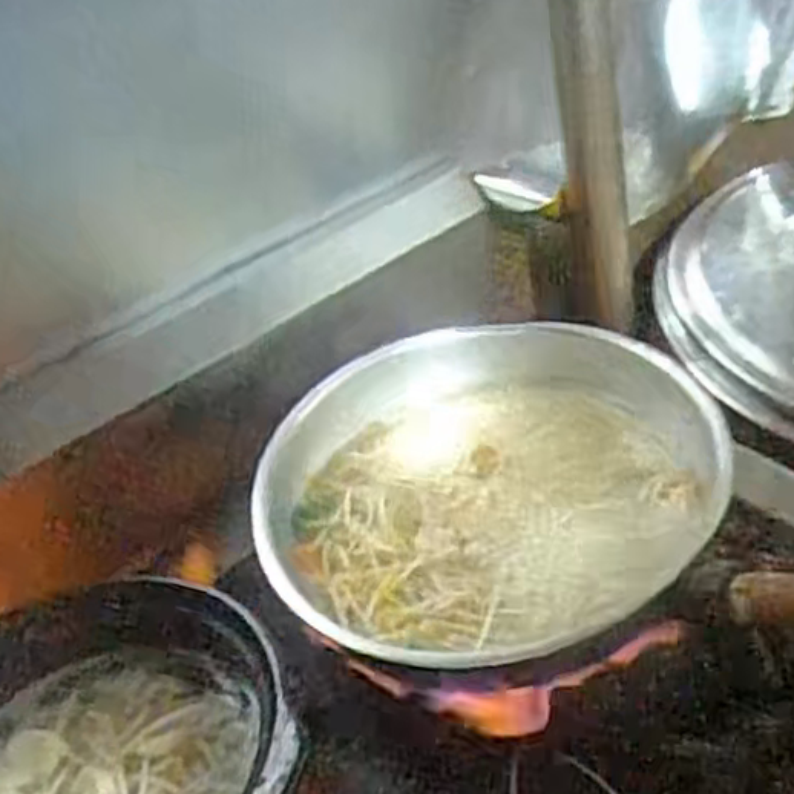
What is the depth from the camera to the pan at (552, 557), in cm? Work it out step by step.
Opposite edges: (252, 494), (732, 494)
Physical size parallel to the image plane ≈ 33.5 cm
Size in pixels = 732 − 252 = 480 px
Focal length ≈ 1020 px
Depth = focal length × physical size ÷ size in pixels = 1020 × 33.5 ÷ 480 = 71.2 cm
